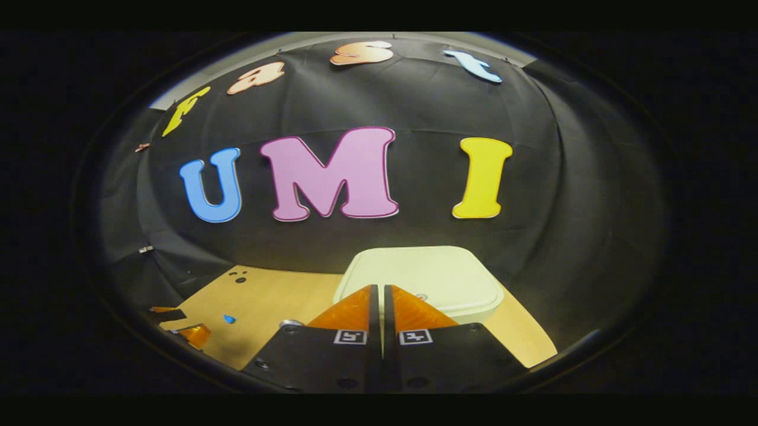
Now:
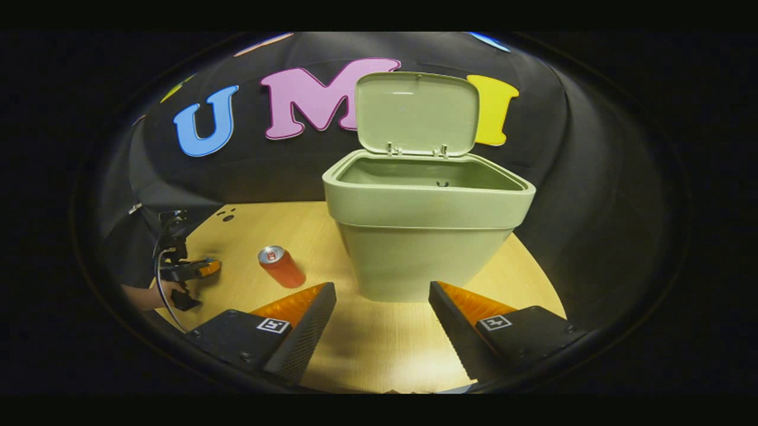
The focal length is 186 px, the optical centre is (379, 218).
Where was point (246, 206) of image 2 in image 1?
[257, 271]
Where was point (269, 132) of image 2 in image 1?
[276, 213]
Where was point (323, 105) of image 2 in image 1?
[324, 189]
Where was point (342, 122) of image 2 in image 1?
[344, 209]
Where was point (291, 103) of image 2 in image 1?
[294, 183]
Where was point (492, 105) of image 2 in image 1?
[485, 171]
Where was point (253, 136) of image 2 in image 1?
[262, 213]
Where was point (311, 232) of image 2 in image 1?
[320, 305]
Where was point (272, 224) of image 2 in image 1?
[283, 294]
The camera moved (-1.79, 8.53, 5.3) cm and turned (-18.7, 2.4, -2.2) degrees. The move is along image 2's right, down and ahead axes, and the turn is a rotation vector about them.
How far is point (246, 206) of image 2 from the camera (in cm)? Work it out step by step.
Match in image 1: (257, 271)
Lens distortion: too large to triangulate
Depth by eye: about 70.5 cm
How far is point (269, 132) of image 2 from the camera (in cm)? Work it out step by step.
Match in image 1: (276, 213)
Lens distortion: too large to triangulate
Depth by eye: about 41.7 cm
